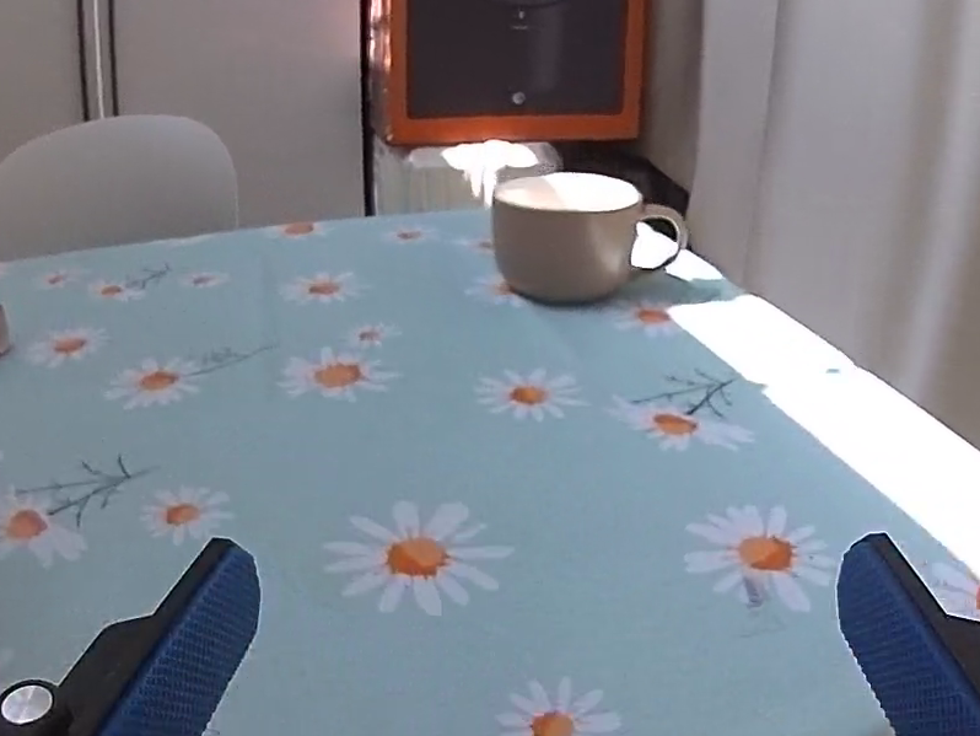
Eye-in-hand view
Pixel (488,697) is 0.00 metres above the work surface.
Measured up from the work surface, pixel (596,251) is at 0.04 metres.
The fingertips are 0.10 metres off the work surface.
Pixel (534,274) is 0.02 metres above the work surface.
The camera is 0.19 metres above the work surface.
